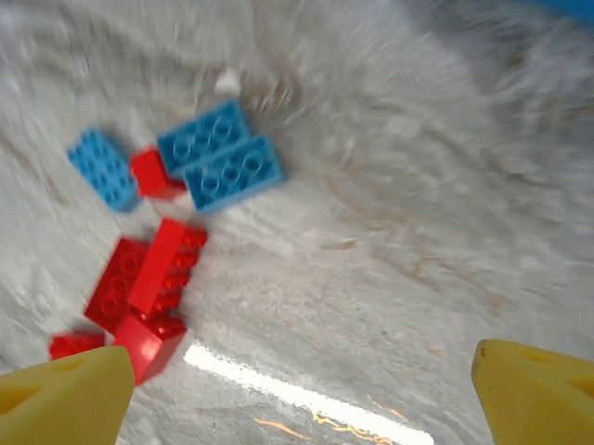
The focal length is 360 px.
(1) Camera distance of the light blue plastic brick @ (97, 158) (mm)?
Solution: 269 mm.
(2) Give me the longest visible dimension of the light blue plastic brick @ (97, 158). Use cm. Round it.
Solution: 7 cm.
